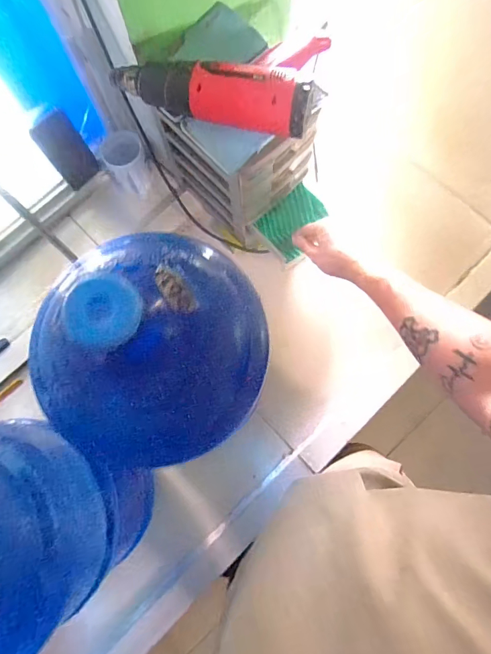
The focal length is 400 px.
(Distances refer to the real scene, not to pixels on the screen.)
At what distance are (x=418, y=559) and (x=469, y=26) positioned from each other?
1.25m

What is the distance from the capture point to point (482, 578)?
0.21m

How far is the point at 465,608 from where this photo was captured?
197mm

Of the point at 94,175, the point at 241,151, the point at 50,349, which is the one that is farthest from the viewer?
the point at 94,175

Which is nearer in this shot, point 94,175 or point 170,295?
point 170,295

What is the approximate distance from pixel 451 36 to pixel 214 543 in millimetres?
1310

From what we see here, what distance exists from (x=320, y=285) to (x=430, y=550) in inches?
22.57

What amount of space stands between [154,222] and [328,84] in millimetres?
512

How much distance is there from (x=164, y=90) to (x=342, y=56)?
0.62 meters

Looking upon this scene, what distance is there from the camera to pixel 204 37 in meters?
0.60

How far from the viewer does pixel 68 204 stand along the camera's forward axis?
2.836ft

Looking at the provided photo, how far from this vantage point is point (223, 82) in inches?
19.44

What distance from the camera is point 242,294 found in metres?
0.43

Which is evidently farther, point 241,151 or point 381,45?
point 381,45

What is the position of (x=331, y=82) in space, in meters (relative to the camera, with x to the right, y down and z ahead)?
(0.194, -0.556, 0.915)

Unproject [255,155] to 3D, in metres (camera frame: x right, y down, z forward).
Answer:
(0.013, -0.234, 0.552)

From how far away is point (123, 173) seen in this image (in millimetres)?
811

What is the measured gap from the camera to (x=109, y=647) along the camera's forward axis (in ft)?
2.23

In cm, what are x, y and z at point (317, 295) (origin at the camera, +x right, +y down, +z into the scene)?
(14.1, -6.2, 79.0)

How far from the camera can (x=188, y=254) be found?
0.42 metres

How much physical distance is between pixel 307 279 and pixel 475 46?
0.78 meters

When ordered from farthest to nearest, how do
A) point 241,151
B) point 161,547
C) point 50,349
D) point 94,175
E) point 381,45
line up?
point 381,45 → point 94,175 → point 161,547 → point 241,151 → point 50,349

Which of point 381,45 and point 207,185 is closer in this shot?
point 207,185
